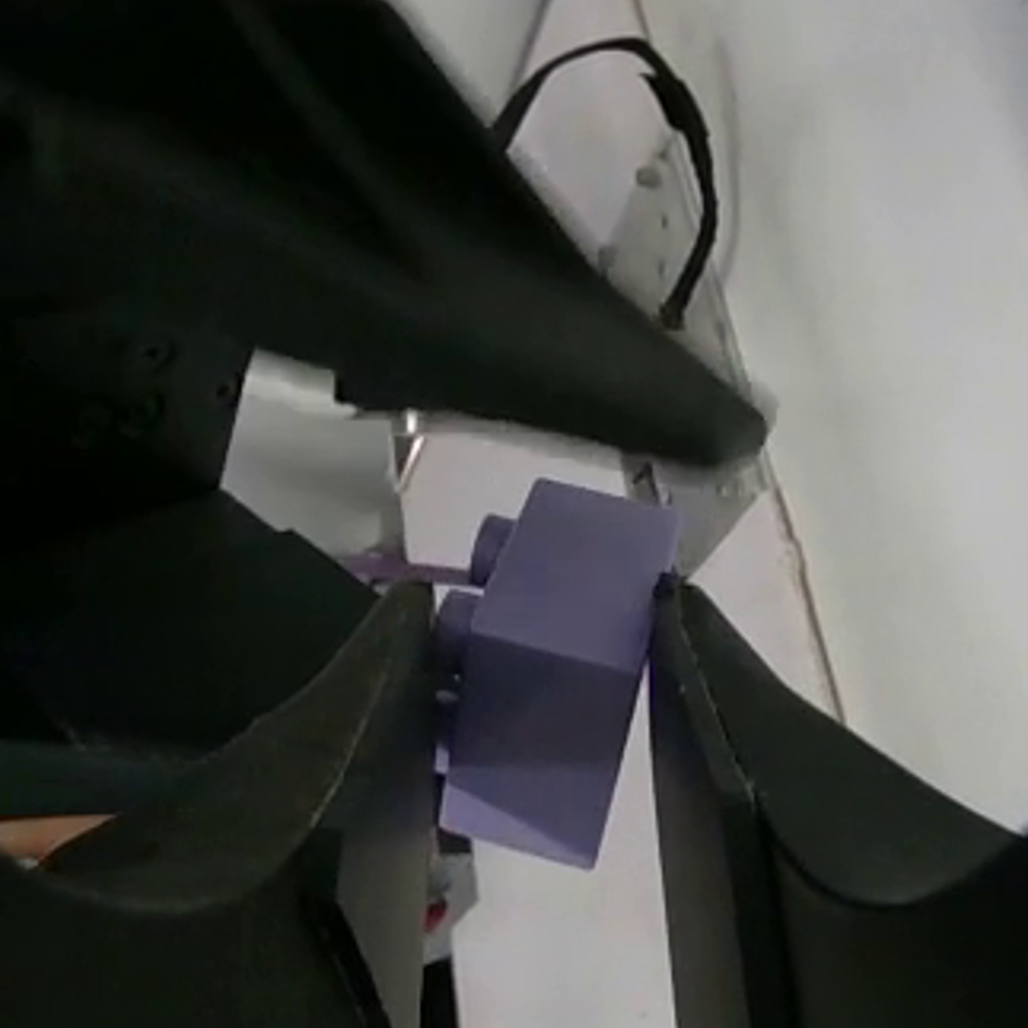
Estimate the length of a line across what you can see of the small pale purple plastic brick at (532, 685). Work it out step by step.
Real size ≈ 4.3 cm
Edges: (494, 844), (581, 488)
Size in pixels = √((581 - 494)² + (844 - 488)²) = 366 px
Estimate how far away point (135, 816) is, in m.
0.079
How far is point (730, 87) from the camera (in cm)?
56.7
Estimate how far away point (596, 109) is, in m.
0.701
